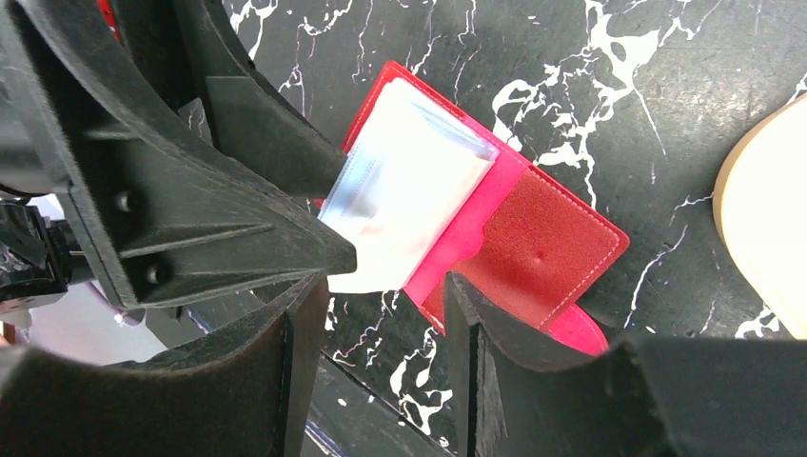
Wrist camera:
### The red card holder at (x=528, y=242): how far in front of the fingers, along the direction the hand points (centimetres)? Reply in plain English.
For the fingertips to be even with the red card holder at (x=528, y=242), the arm must advance 4.0 cm.

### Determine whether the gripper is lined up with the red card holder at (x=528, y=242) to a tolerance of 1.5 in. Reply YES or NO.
NO.

